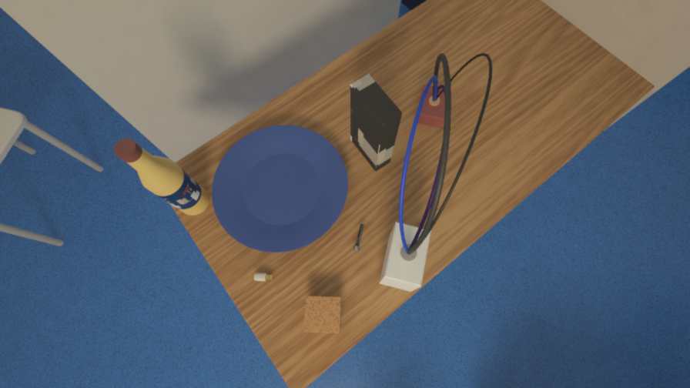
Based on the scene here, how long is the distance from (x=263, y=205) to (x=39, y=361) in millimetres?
1472

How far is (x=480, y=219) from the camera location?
681 mm

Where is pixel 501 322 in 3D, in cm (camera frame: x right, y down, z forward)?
(65.1, 53.3, 145.5)

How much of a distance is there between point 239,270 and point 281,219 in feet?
0.41

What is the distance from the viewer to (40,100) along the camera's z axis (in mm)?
1865

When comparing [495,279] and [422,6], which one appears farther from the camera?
[495,279]

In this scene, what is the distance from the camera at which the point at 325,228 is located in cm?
65.8

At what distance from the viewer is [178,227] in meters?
1.61

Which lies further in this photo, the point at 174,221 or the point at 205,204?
the point at 174,221

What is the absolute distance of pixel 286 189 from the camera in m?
0.70

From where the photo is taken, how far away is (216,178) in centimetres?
69.5

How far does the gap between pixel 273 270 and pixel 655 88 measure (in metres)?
0.92

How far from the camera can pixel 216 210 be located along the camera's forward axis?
672 millimetres

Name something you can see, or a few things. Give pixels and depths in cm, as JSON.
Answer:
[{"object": "plate", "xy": [279, 188], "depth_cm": 70.5}, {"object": "bottle", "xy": [164, 178], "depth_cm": 55.3}, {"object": "box", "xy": [373, 122], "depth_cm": 57.6}]

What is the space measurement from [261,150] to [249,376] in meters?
1.08

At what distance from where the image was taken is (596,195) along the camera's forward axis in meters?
1.64

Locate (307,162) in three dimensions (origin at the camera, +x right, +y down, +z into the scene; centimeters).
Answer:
(-7.7, -6.6, 72.4)

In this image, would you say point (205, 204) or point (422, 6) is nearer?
point (205, 204)
